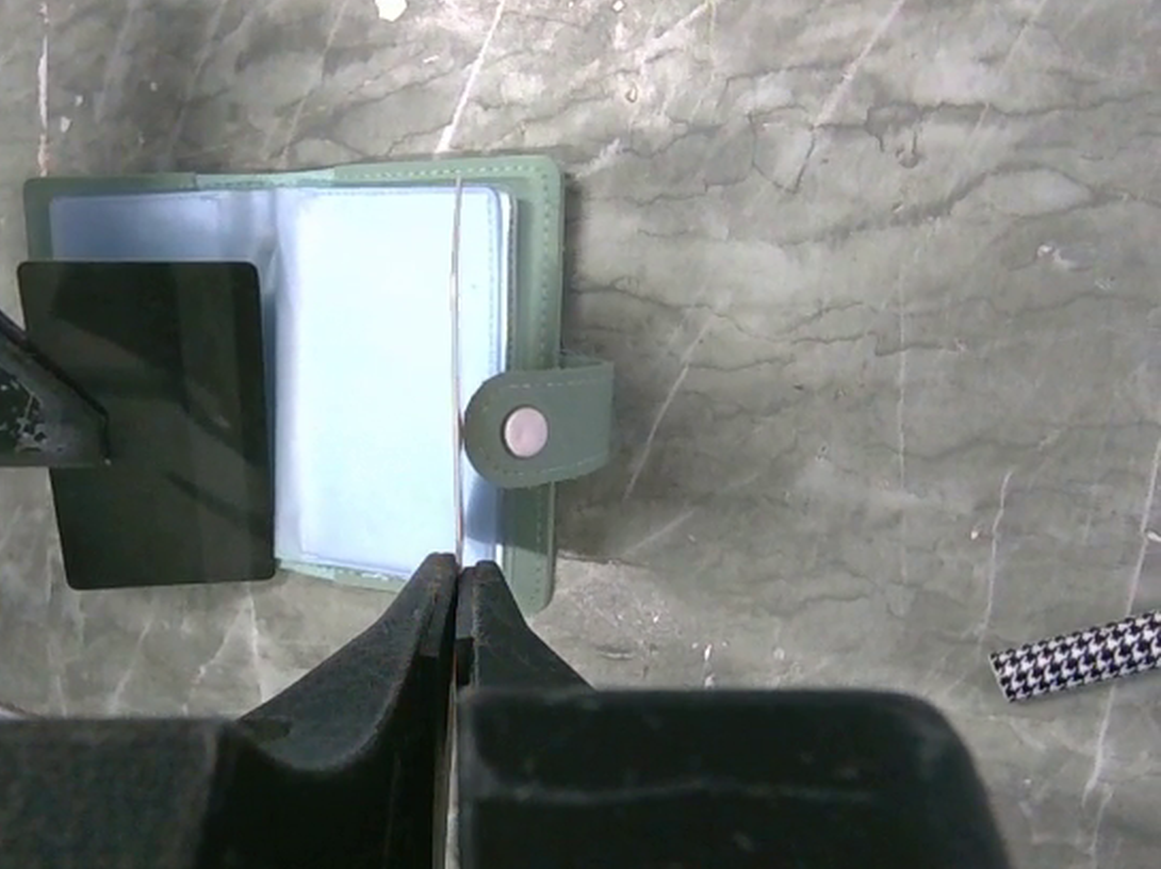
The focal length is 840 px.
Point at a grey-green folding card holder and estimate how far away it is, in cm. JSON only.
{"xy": [348, 246], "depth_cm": 19.5}
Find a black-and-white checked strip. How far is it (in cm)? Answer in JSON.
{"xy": [1115, 650], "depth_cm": 14.7}
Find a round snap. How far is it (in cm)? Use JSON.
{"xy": [525, 429], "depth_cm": 14.9}
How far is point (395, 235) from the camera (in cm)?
19.0
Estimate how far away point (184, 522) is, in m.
0.217
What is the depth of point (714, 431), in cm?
17.9
